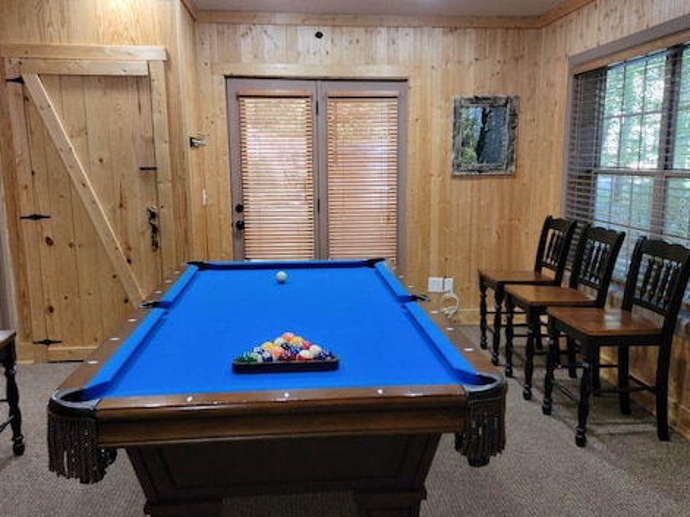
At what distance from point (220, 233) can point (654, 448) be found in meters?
3.37

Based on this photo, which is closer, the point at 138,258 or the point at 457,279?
the point at 138,258

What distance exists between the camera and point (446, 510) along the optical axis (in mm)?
2358

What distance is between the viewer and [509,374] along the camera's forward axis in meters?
3.79

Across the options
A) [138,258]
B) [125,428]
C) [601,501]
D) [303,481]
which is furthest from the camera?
[138,258]

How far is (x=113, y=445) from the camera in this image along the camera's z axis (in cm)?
143

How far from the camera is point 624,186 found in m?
3.62

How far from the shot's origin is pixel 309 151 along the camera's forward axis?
4740mm

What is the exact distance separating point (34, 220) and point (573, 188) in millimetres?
3799

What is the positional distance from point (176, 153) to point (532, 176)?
2843mm

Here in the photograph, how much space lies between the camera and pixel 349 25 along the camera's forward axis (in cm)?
458

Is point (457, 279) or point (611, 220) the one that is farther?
point (457, 279)

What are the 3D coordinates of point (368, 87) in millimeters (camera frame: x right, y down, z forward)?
(192, -1391, 4709)

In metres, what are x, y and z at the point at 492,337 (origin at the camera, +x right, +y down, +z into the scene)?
(1.10, 0.59, 4.28)

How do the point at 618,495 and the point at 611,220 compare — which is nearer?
the point at 618,495

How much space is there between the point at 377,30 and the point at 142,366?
12.1ft

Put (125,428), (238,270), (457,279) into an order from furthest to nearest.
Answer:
(457,279) → (238,270) → (125,428)

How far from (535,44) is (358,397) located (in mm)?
4162

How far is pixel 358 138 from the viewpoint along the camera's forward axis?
15.6 ft

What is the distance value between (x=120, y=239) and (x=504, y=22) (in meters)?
3.39

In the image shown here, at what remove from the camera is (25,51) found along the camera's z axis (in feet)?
12.4

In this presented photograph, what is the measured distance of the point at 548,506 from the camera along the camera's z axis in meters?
2.38

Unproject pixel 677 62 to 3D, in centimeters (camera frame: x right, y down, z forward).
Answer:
(181, -107, 310)
